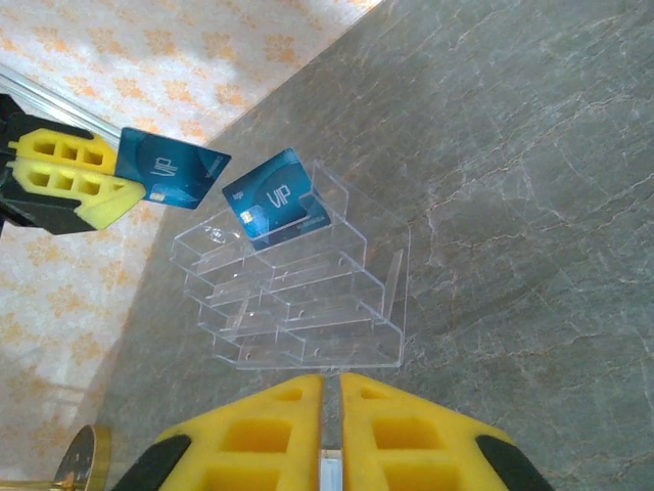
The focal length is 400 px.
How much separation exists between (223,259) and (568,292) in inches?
10.34

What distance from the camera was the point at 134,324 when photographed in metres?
0.664

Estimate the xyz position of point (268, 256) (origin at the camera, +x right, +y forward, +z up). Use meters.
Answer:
(-0.049, 0.310, -0.011)

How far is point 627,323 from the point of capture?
179 millimetres

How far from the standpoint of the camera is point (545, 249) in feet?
0.723

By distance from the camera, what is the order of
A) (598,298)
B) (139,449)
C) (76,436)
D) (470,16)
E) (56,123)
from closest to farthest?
(598,298)
(56,123)
(470,16)
(139,449)
(76,436)

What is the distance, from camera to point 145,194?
242 millimetres

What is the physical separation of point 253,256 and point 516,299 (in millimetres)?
195

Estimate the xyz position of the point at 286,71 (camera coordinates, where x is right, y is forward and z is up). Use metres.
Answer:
(-0.068, 0.609, 0.261)

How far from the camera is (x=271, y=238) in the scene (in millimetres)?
296

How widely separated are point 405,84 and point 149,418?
19.01 inches

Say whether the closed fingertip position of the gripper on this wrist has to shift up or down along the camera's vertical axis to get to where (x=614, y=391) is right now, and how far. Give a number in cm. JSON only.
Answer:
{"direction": "down", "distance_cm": 3.0}

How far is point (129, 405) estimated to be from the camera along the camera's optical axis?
0.548 metres

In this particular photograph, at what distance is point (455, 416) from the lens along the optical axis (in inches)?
2.76

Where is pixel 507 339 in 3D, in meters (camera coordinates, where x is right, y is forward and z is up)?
(0.096, 0.216, -0.053)

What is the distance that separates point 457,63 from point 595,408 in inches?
10.89

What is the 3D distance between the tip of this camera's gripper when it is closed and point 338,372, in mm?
210

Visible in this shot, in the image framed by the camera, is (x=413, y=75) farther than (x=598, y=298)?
Yes

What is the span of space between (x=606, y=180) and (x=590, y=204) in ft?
0.049

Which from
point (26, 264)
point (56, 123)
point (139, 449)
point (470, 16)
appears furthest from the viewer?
point (26, 264)

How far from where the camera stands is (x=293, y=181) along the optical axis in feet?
0.844

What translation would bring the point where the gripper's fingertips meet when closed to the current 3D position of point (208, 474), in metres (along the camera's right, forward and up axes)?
(-0.018, -0.036, 0.002)

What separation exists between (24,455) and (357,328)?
663 mm

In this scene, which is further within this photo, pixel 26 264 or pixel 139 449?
pixel 26 264

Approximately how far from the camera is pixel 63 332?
697mm

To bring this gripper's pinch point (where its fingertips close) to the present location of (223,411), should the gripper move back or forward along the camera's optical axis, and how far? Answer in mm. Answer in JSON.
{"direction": "back", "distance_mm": 22}

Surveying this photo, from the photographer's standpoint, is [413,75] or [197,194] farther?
[413,75]
